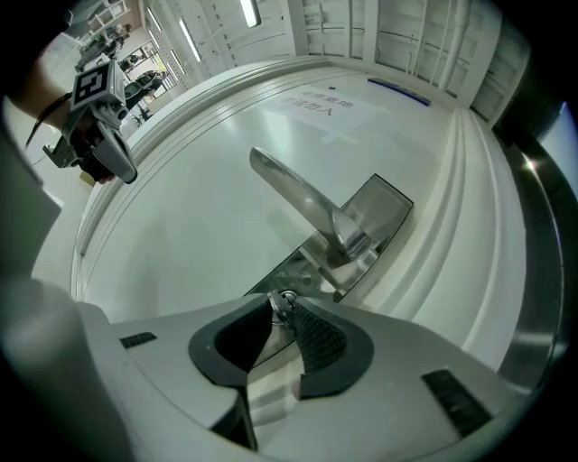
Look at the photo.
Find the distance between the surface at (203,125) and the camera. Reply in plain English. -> The depth is 34.0 cm.
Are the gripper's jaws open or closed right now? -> Slightly open
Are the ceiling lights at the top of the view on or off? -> The ceiling lights are on.
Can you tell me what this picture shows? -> A fisheye wrist view shows a gripper with dark fingertips in front of a white door with a shiny metal lever handle, with another device at the upper left and a bright room behind.
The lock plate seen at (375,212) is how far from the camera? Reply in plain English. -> The camera is 15.0 cm from the lock plate seen at (375,212).
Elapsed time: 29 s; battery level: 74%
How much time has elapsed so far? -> 29 seconds have elapsed.
